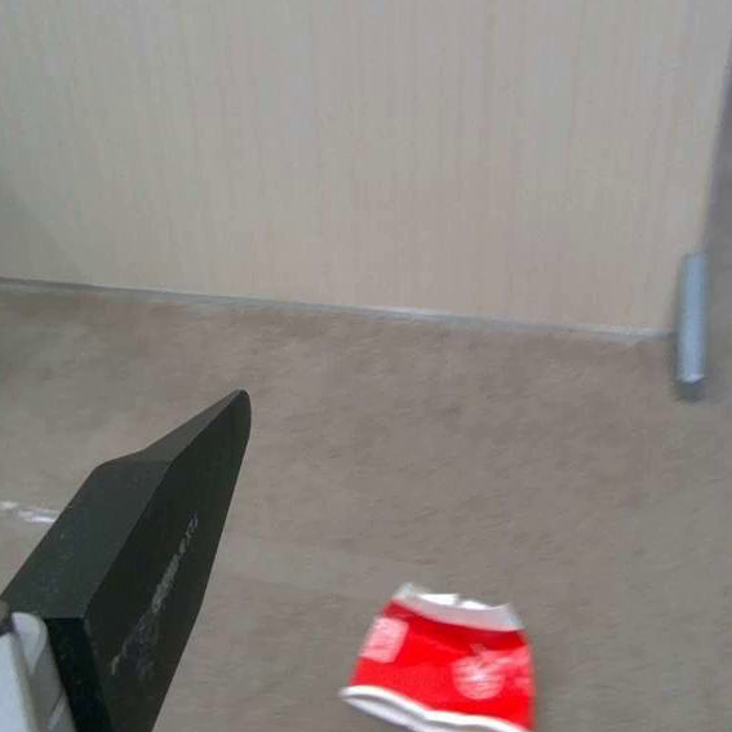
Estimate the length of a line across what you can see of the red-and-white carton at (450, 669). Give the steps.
True size: about 15.9 cm
Edge pixels: (359, 650), (534, 687)
Size in pixels = sqrt((534 - 359)^2 + (687 - 650)^2) = 179 px
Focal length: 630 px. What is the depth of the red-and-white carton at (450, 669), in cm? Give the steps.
Distance from the camera = focal length * true size / size in pixels = 630 * 15.9 / 179 = 56.0 cm
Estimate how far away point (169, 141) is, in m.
0.94
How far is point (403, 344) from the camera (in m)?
0.96
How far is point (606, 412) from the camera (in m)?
0.85
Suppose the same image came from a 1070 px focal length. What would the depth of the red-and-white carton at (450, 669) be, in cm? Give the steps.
Distance from the camera = focal length * true size / size in pixels = 1070 * 15.9 / 179 = 95.0 cm
